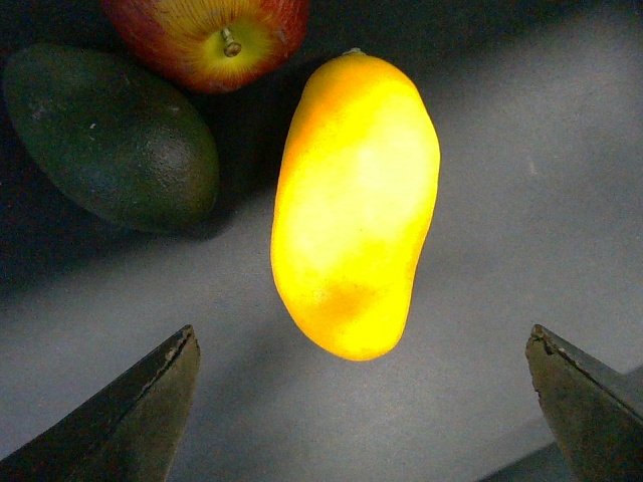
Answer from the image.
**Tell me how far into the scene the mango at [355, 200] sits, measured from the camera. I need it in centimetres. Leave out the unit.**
14

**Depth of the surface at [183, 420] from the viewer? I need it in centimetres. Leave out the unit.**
9

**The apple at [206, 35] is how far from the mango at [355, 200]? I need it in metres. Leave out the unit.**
0.08

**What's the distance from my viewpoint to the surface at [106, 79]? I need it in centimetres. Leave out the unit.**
14

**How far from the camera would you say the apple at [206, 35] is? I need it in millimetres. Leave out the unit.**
140

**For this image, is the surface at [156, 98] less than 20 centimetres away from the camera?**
Yes.

